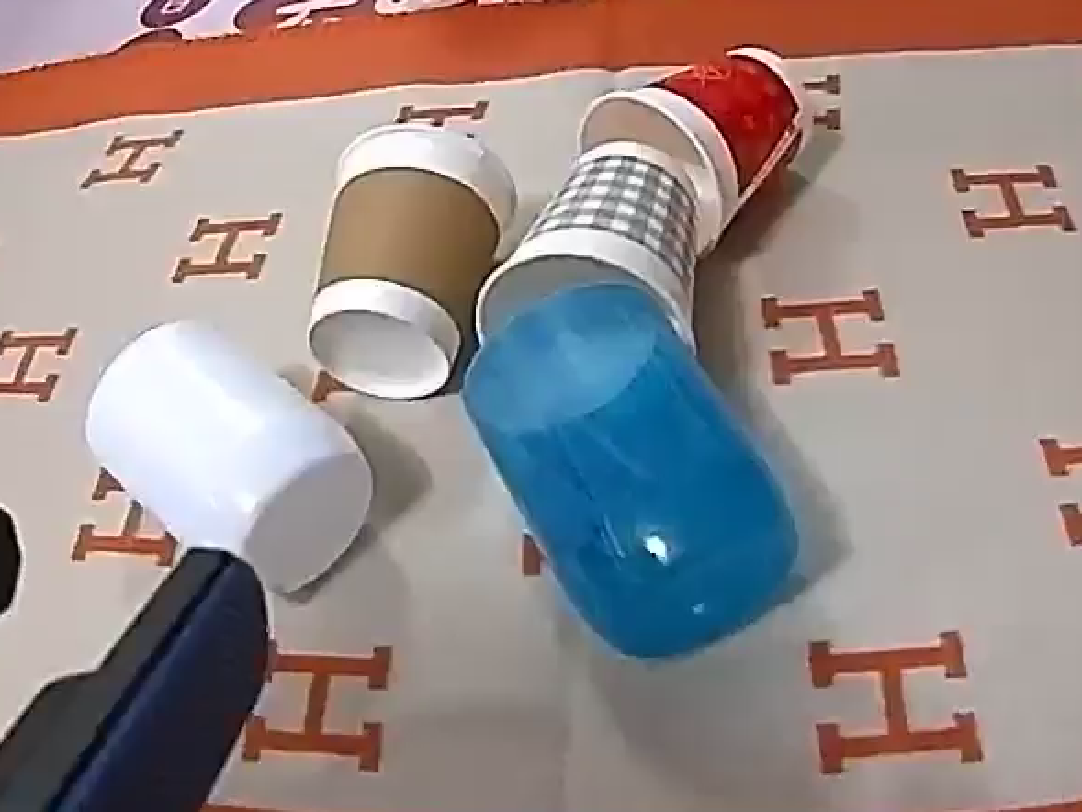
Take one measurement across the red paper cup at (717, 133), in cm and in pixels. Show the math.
Real span ≈ 5.8 cm
Edge pixels: (657, 81), (769, 179)
Span in the image = √((769 - 657)² + (179 - 81)²) = 149 px
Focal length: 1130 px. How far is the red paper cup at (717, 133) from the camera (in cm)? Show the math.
Depth = focal length × real span / span in the image = 1130 × 5.8 / 149 = 44.0 cm
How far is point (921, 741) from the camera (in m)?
0.290
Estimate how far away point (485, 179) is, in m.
0.418
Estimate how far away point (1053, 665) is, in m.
0.303
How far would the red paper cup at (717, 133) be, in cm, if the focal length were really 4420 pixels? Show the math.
Depth = focal length × real span / span in the image = 4420 × 5.8 / 149 = 172.1 cm
